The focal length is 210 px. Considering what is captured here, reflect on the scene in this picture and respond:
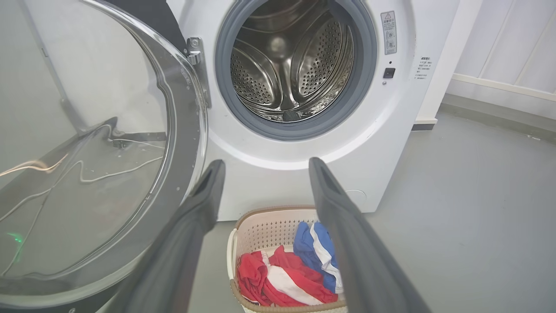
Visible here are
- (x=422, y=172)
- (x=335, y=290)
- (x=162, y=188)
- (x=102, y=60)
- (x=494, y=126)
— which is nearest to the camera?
(x=102, y=60)

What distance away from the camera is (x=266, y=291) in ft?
1.440

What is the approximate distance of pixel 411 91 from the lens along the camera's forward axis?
47.2 cm

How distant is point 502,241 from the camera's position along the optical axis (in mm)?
644

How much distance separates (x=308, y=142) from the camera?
55.1 cm

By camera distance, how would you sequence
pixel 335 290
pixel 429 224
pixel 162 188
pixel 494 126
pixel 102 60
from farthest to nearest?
pixel 494 126 → pixel 429 224 → pixel 335 290 → pixel 162 188 → pixel 102 60

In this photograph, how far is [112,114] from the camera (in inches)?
10.41

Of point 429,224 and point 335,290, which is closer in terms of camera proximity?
point 335,290

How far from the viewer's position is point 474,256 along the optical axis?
609 mm

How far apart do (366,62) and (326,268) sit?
1.525 feet

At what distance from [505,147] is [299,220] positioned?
1.294 meters

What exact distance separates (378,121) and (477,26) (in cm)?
157.8

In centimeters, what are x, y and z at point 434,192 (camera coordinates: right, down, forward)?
(63.2, 16.9, 83.1)

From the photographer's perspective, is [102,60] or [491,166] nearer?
[102,60]

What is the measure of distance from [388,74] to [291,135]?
0.258 metres

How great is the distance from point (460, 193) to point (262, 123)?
86.2cm

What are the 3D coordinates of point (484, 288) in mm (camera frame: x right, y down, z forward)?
(563, 371, 533)

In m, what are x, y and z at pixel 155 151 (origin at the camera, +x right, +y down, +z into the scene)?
(-0.188, 0.002, 0.333)

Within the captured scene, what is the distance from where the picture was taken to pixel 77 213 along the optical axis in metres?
0.245

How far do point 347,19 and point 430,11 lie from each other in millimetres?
155

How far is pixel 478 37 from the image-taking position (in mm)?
1369

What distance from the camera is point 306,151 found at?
1.847 feet

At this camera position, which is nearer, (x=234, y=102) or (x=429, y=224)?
(x=234, y=102)
